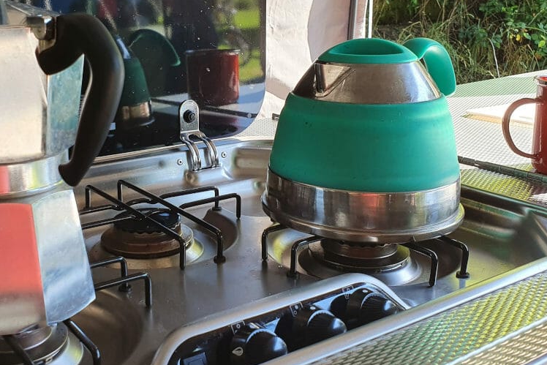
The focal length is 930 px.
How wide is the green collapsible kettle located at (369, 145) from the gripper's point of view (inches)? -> Maybe 6.7in.
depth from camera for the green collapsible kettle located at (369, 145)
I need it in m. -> I'd estimate 0.809m.
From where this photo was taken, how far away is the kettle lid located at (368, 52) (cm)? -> Its depth is about 86.5cm.
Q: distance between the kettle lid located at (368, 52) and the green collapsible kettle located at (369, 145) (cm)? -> Around 10.4cm, point to point.
